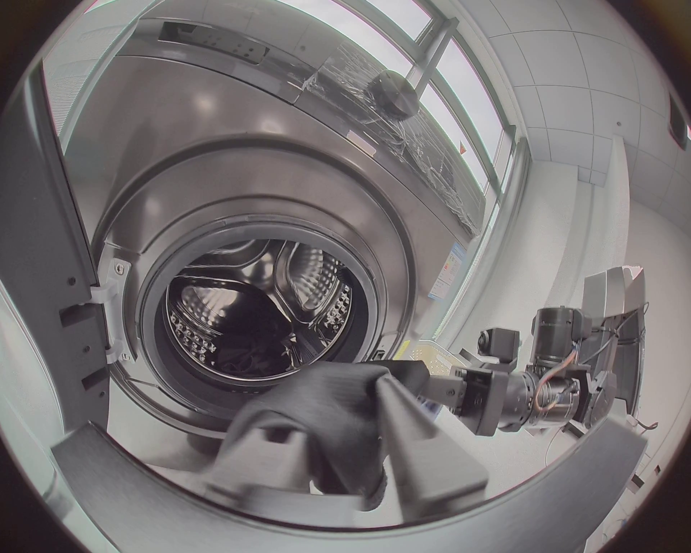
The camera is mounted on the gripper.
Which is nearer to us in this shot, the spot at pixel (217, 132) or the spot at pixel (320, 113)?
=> The spot at pixel (217, 132).
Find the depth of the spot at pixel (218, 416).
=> About 0.209 metres.
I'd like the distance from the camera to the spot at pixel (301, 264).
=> About 0.500 metres.
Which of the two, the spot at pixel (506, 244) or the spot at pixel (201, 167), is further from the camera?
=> The spot at pixel (506, 244).
